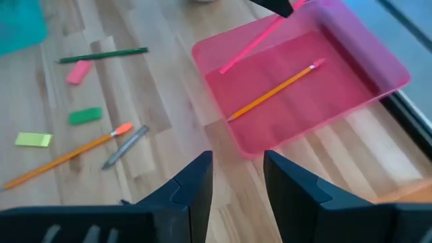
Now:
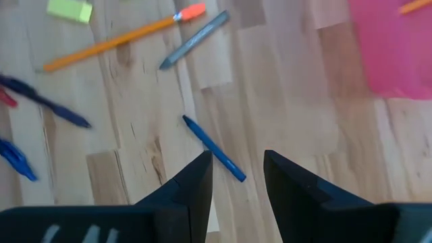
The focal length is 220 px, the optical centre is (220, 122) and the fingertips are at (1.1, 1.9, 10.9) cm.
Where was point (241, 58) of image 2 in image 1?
[159, 152]
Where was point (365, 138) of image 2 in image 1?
[247, 188]
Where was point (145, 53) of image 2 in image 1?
[92, 160]
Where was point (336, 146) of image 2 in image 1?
[229, 198]
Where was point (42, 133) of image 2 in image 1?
out of view
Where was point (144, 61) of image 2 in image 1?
[91, 166]
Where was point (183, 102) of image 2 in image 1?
[120, 189]
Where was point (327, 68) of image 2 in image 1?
[214, 148]
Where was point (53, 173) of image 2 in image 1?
out of view
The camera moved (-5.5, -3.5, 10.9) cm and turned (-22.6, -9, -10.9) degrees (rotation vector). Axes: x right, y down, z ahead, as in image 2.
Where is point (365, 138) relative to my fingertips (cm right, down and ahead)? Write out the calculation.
In image 1: (247, 188)
Lens distortion: small
Corrected for the turn = (247, 188) rotated by (22.6, 9, 10.9) degrees = (277, 107)
Shift in x = 277 − 365 = -88 px
Pixels from centre = 277 − 220 = 57 px
Depth = (focal length × move right − pixels from centre × move ahead) / shift = (220 × (-5.5) − 57 × 10.9) / (-88) = (-1210 − 621.3) / (-88) = -1831.3 / (-88) = 20.8 cm
Right of the camera ≈ 13.9 cm
Down from the camera ≈ 1.5 cm
From the fingertips = (right, down, depth) − fingertips = (13.9, 1.5, 20.8) − (1.1, 1.9, 10.9) = (12.8, -0.4, 9.9) cm
Would the fingertips close on that exact spot? no
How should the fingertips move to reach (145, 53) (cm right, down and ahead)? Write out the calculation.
In image 1: (92, 160)
Lens distortion: small, but the point shifts too little to triangulate reliably
Depth by eye ≈ 22.7 cm
Right of the camera = (x − centre x) × depth / focal length = (145 − 220) × 22.7 / 220 = -7.7 cm
Down from the camera = (y − centre y) × depth / focal length = (53 − 122) × 22.7 / 220 = -7.1 cm
From the fingertips = (right, down, depth) − fingertips = (-7.7, -7.1, 22.7) − (1.1, 1.9, 10.9) = (-8.8, -9.0, 11.8) cm
Would the fingertips close on that exact spot? no
